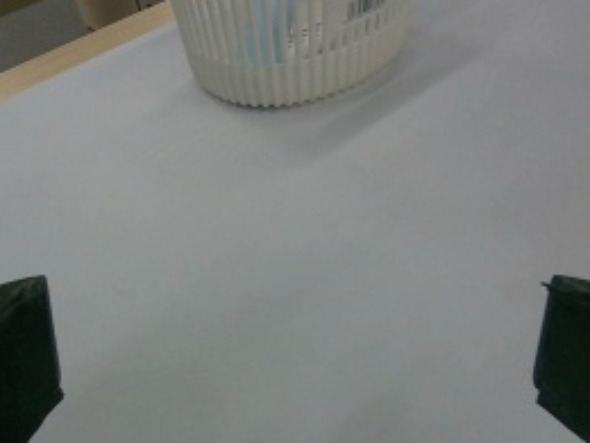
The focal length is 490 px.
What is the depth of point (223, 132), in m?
0.300
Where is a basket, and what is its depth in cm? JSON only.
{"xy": [291, 42], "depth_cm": 27.0}
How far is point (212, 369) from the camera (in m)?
0.194
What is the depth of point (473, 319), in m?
0.194
